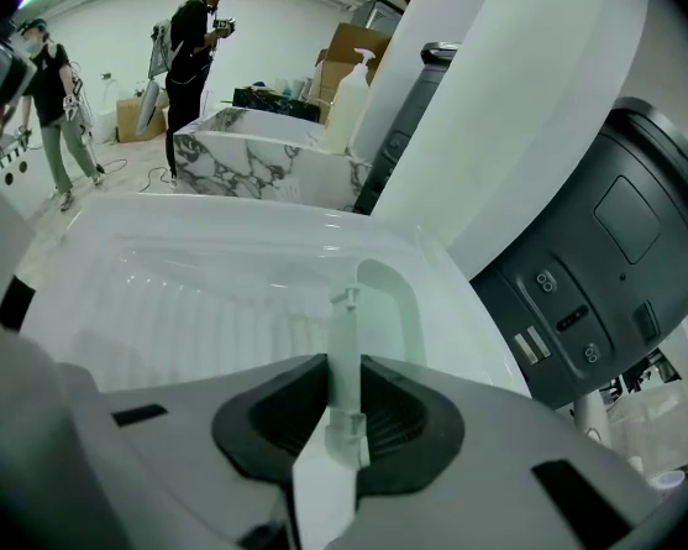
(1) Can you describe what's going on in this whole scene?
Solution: The gripper is over a glossy white basin with a ridged surface, with a pale, narrow piece between its dark fingertips. Behind it are a marble-patterned counter with a pump or spray bottle, some cardboard boxes and dark grey equipment. Two people are standing in the bright white room.
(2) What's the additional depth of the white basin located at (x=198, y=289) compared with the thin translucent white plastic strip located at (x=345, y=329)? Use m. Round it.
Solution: 0.02 m.
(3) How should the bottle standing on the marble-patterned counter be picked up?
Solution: Grip it around its body and keep it upright, without pressing the nozzle at the top.
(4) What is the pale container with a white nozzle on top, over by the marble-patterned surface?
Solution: It's a plastic bottle with a white dispensing nozzle.
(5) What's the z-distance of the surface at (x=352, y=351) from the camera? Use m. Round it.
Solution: 0.10 m.
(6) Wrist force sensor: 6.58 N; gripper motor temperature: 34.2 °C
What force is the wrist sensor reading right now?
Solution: The wrist force sensor reads 6.58 N.
